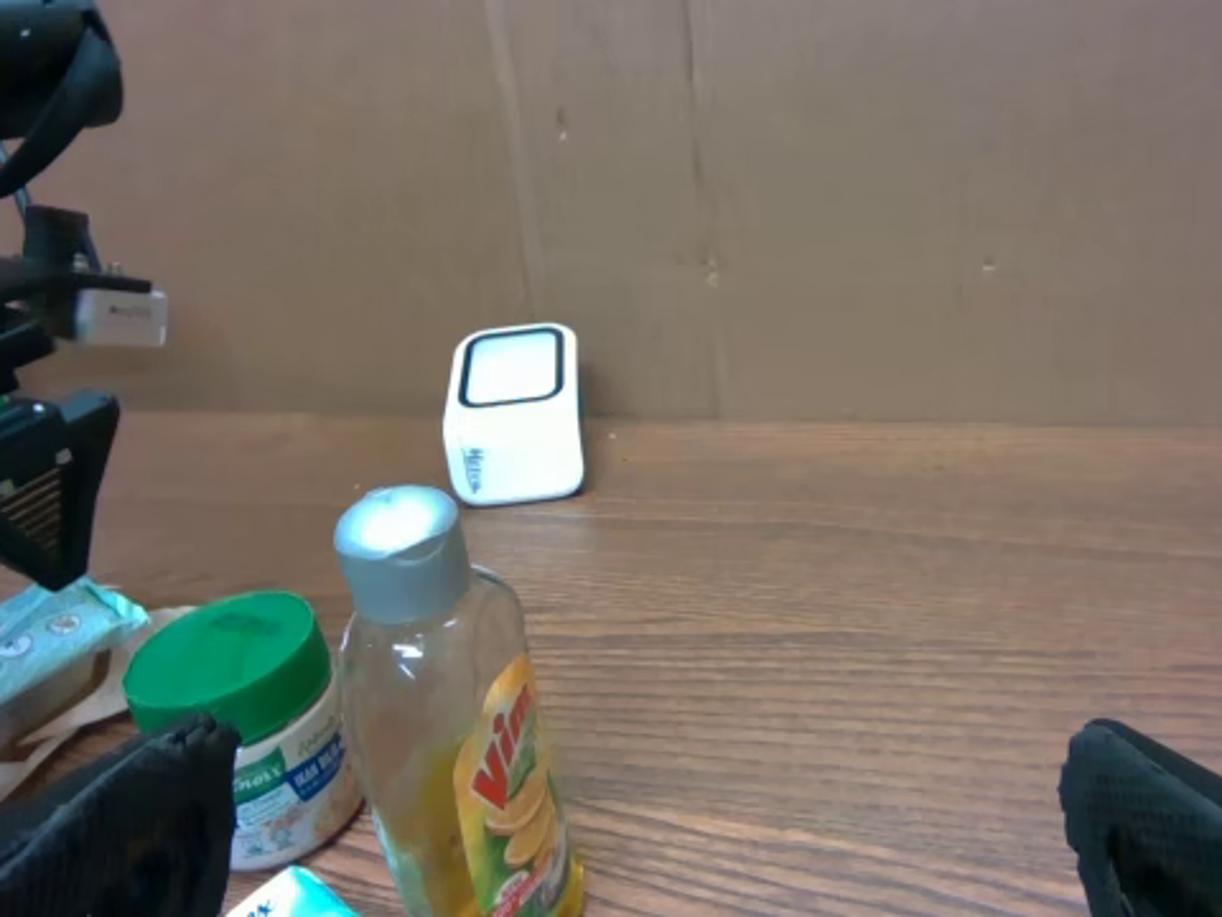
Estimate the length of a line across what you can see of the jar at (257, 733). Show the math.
Real size ≈ 10.1 cm
Edges: (196, 610), (314, 847)
Apparent size = √((314 - 196)² + (847 - 610)²) = 265 px
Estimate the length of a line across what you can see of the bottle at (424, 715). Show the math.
Real size ≈ 5.1 cm
Edges: (347, 733), (536, 689)
Apparent size = √((536 - 347)² + (733 - 689)²) = 194 px
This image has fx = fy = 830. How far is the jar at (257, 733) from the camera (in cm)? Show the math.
Distance = focal length × real size / apparent size = 830 × 10.1 / 265 = 31.6 cm
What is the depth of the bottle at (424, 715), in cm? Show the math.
Distance = focal length × real size / apparent size = 830 × 5.1 / 194 = 21.8 cm
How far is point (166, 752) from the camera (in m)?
0.083
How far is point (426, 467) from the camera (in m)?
0.627
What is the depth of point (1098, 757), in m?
0.088
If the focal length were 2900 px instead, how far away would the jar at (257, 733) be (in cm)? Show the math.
Distance = focal length × real size / apparent size = 2900 × 10.1 / 265 = 110.5 cm
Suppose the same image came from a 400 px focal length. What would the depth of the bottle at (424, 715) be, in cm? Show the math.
Distance = focal length × real size / apparent size = 400 × 5.1 / 194 = 10.5 cm
